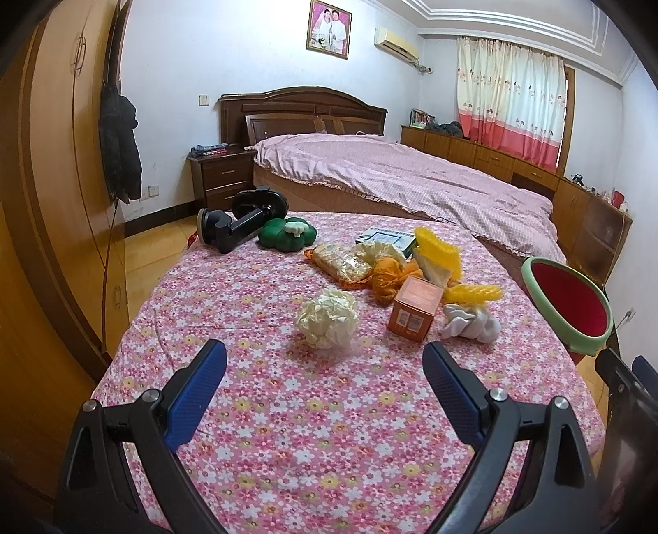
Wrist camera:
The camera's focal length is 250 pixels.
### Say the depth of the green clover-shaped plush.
38.5 cm

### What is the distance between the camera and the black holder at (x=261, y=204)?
44.0 cm

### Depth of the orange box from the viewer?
23.6 cm

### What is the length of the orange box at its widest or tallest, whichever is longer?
6.4 cm

